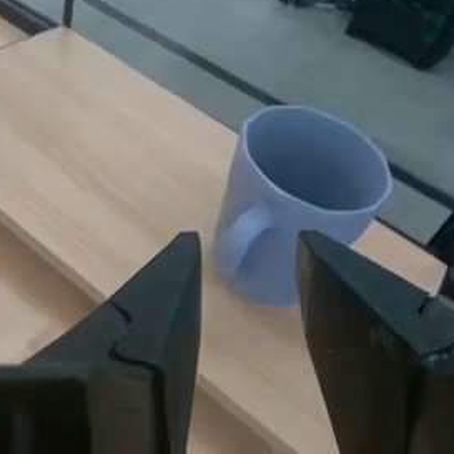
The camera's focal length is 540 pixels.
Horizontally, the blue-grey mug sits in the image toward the right.
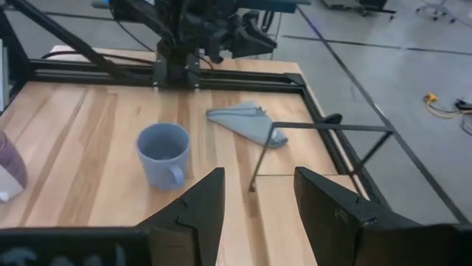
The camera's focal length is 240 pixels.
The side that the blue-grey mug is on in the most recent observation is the left.
